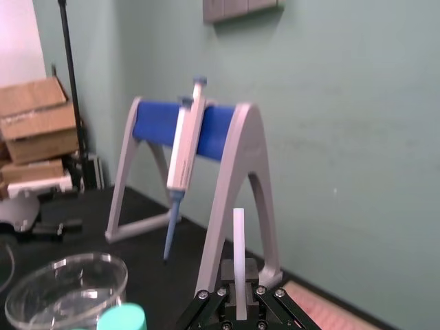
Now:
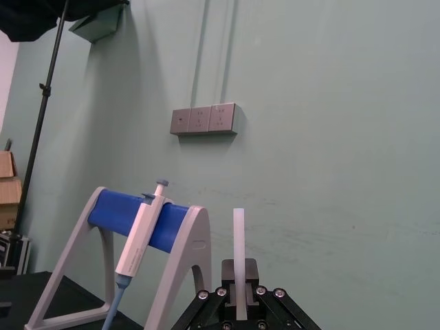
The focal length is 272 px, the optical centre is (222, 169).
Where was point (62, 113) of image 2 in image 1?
[89, 24]
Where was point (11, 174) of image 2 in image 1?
[64, 99]
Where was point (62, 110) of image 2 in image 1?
[88, 20]
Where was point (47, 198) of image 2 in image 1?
[101, 117]
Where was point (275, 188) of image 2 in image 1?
[337, 71]
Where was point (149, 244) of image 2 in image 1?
[197, 153]
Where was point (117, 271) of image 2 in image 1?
[168, 185]
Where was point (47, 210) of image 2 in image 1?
[104, 129]
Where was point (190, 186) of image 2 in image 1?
[235, 84]
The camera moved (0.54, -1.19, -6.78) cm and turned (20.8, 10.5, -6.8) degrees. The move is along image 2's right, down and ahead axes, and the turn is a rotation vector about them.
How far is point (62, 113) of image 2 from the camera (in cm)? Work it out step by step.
In image 1: (89, 24)
Lens distortion: small
With the camera's turn undone = (89, 24) rotated by (-20.8, -10.5, 6.8) degrees = (56, 110)
Shift in x = 56 - 62 = -6 px, too small to triangulate
Depth ≈ 158.0 cm
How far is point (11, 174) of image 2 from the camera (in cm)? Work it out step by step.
In image 1: (64, 99)
Lens distortion: small
With the camera's turn undone = (64, 99) rotated by (-20.8, -10.5, 6.8) degrees = (2, 174)
Shift in x = 2 - 11 = -9 px, too small to triangulate
Depth ≈ 156.2 cm
